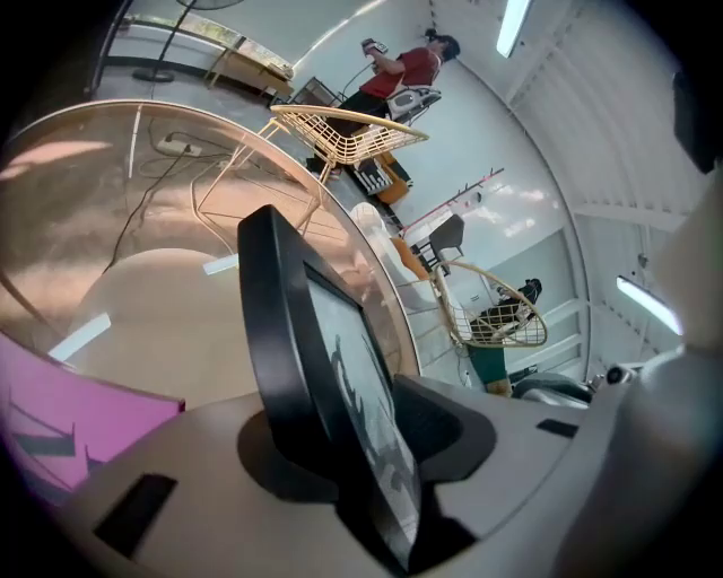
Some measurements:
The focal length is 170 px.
Compute the depth of point (482, 198) in camera coordinates. A rough figure will do.
Answer: 7 feet.
How far does point (488, 167) lie from the point of view of this shot? A rough figure will do.
Answer: 6 feet.
Which sits further from the lens, point (455, 236) or point (381, 171)?
Answer: Point (381, 171).
